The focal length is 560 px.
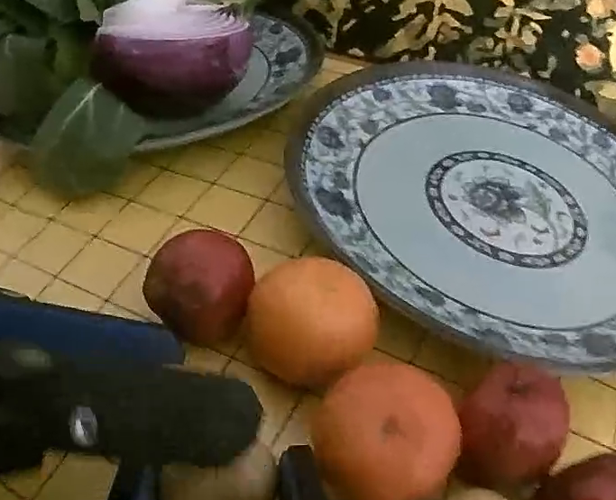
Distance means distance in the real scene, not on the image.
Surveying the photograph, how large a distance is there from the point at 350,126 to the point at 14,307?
0.512 ft

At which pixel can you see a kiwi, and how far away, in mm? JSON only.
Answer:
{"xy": [221, 491], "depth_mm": 105}

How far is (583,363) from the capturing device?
0.142 meters

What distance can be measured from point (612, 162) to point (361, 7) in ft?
0.508

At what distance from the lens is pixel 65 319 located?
0.124m

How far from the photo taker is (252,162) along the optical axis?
0.224m

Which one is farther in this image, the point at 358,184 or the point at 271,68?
the point at 271,68

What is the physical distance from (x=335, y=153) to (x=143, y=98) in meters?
0.078

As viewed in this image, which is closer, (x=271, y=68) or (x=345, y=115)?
(x=345, y=115)

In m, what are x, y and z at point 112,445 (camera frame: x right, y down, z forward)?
(-0.030, 0.030, 0.079)

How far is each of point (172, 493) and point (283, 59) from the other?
0.741 feet

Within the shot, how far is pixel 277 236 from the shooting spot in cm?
19.5

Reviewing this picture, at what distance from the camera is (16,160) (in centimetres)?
22.6

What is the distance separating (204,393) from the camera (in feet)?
0.321

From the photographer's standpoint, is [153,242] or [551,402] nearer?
[551,402]

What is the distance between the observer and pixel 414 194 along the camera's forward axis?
20.7 cm

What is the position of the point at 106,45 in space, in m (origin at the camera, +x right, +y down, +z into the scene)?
(-0.075, -0.082, 0.196)

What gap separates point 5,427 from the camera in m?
0.061
